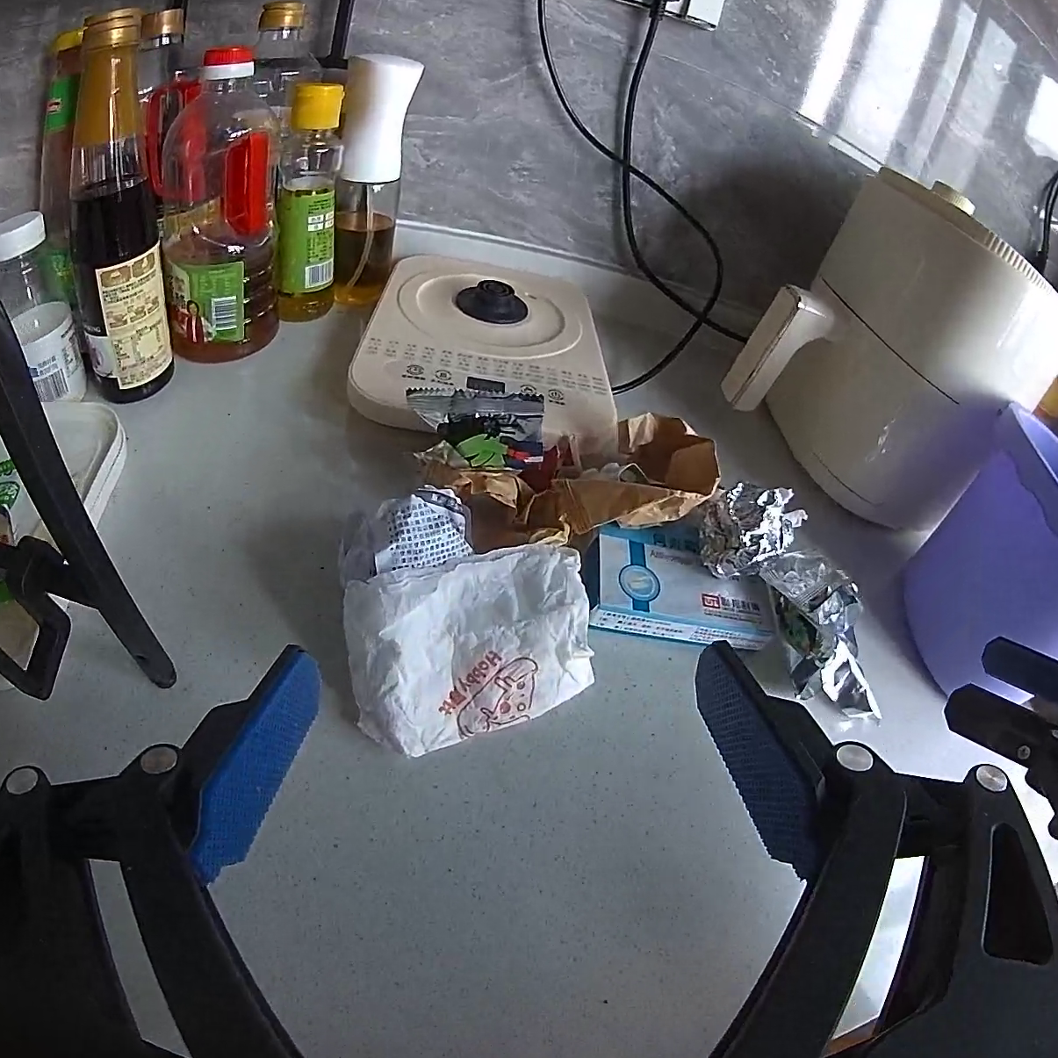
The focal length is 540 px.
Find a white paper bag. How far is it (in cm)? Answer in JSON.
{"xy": [468, 646], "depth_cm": 20.7}
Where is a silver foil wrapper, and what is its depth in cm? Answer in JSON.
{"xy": [746, 527], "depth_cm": 24.8}
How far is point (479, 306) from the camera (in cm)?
39.0
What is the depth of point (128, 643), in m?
0.158
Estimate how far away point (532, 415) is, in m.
0.241
